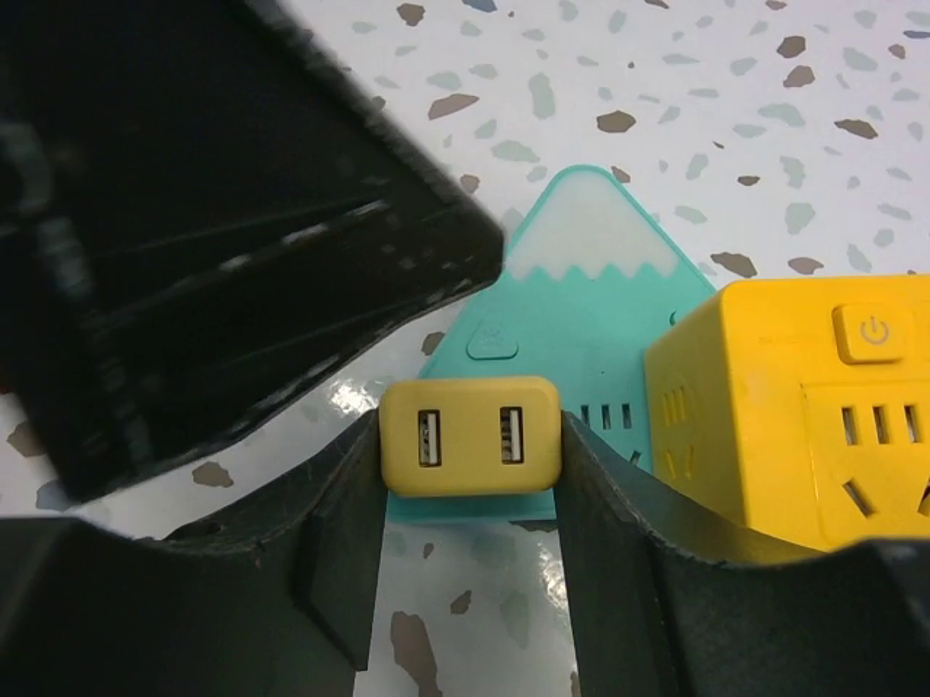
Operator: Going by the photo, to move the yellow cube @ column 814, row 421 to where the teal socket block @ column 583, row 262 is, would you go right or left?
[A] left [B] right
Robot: A
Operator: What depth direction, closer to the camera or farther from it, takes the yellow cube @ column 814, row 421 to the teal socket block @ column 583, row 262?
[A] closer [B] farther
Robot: B
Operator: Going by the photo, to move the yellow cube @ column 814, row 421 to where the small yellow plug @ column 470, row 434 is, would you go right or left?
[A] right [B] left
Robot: B
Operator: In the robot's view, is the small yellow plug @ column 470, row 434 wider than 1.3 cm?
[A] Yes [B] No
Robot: A
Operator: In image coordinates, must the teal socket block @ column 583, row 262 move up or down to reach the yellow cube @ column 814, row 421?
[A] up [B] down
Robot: B
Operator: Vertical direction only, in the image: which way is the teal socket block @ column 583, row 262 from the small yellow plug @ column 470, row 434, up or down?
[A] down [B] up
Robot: B
